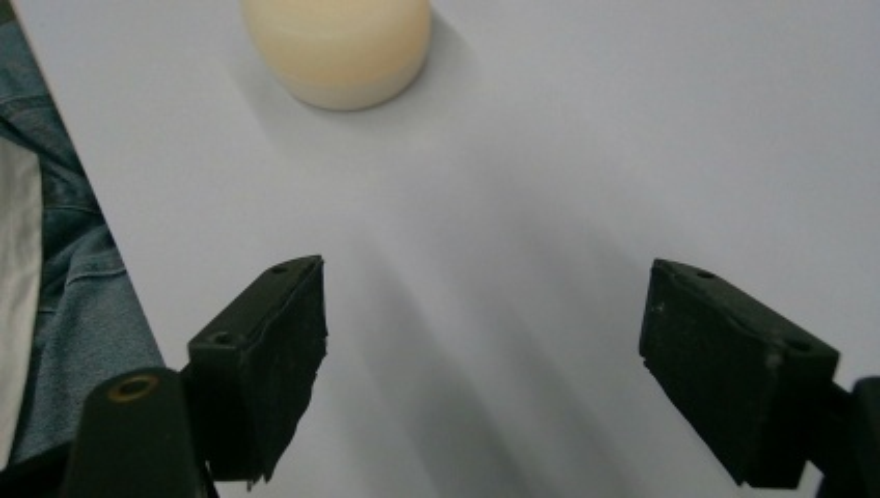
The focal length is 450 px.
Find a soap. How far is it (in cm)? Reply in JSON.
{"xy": [341, 46], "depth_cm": 14.5}
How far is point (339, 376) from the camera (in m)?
0.140
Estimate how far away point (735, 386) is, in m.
0.073
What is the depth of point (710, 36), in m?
0.186
